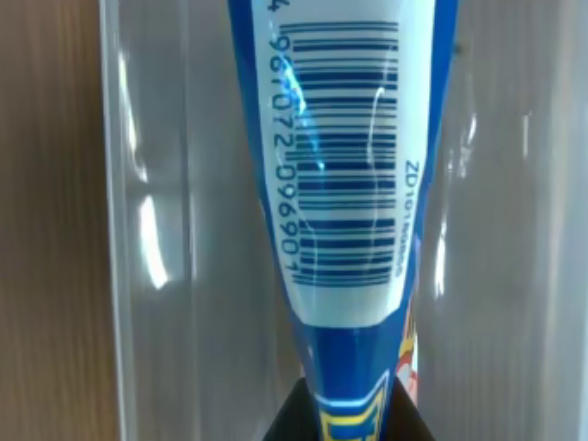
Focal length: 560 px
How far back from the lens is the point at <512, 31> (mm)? 200
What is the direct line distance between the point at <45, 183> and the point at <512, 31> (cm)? 22.3
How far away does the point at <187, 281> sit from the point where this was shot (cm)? 26.2
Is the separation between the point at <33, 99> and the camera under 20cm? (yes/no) no
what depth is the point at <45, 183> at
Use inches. 11.0
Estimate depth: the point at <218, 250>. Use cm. 25.4
